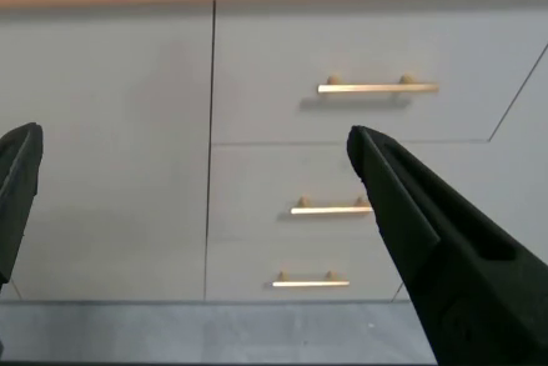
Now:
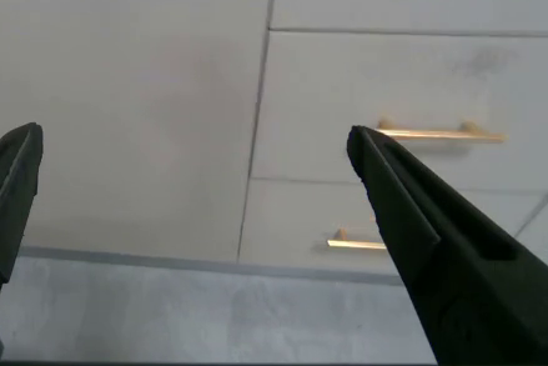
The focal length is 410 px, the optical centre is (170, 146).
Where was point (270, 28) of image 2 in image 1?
[212, 145]
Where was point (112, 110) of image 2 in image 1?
[96, 200]
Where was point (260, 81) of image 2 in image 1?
[209, 178]
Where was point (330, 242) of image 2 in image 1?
[274, 284]
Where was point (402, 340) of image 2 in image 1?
[342, 351]
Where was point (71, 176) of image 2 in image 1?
[64, 246]
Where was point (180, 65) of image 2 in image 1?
[147, 170]
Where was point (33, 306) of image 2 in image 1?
[34, 346]
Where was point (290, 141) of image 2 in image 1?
[236, 215]
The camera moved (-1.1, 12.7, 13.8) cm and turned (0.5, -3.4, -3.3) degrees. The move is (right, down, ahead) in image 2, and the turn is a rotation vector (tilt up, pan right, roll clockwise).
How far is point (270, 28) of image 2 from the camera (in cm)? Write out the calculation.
Same point in image 1: (212, 145)
Lens distortion: small
Corrected for the turn = (212, 145) rotated by (-0.5, 3.4, 3.3) degrees = (237, 152)
Parallax in y = 152 - 28 = 124 px
Pixels from centre = 152 - 146 = 6 px
Depth = (focal length × move down - pixels from centre × move ahead) / parallax = (410 × 12.7 - 6 × 13.8) / 124 = (5207 - 82.8) / 124 = 5124.2 / 124 = 41.3 cm
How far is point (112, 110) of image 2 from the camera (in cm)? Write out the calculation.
Same point in image 1: (96, 200)
Lens distortion: small
Corrected for the turn = (96, 200) rotated by (-0.5, 3.4, 3.3) degrees = (118, 200)
Parallax in y = 200 - 110 = 90 px
Pixels from centre = 200 - 146 = 54 px
Depth = (focal length × move down - pixels from centre × move ahead) / parallax = (410 × 12.7 - 54 × 13.8) / 90 = (5207 - 745.2) / 90 = 4461.8 / 90 = 49.6 cm
